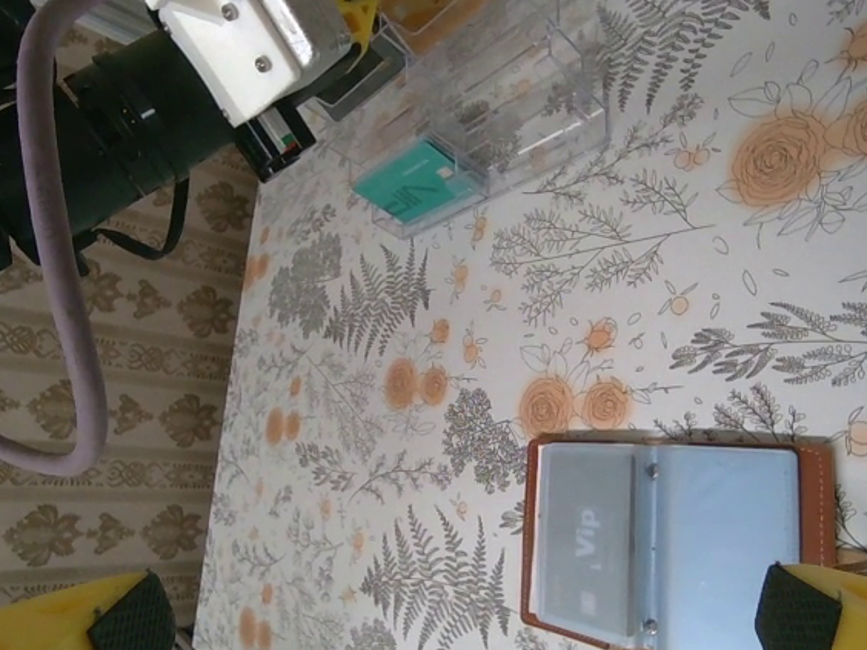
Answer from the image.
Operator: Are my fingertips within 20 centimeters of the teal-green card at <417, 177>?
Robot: No
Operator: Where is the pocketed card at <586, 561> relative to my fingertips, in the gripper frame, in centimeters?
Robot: 6.5 centimeters right, 14.6 centimeters down and 16.4 centimeters forward
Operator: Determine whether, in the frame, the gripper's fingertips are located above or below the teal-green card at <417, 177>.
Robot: Below
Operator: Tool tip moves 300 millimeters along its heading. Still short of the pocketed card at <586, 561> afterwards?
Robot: No
